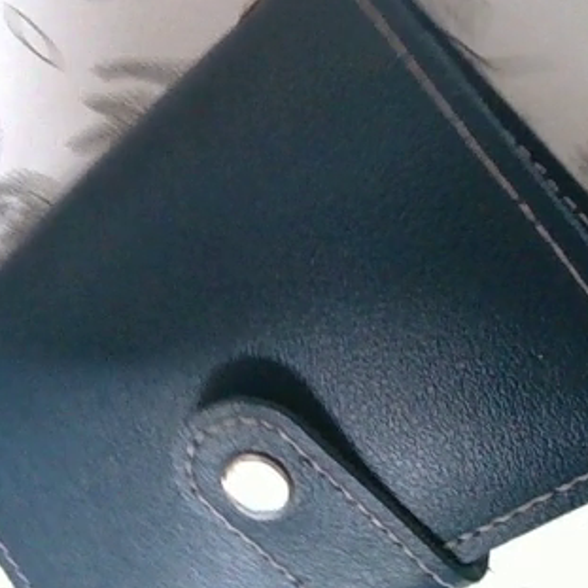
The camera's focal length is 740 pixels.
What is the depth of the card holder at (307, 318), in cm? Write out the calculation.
Physical span ~ 7.3 cm
Edge pixels: (97, 162), (464, 580)
Span in the image = sqrt((464 - 97)**2 + (580 - 162)**2) = 556 px
Depth = focal length * physical span / span in the image = 740 * 7.3 / 556 = 9.7 cm
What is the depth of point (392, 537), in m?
0.094
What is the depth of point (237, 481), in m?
0.098
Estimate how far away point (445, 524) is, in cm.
9.2
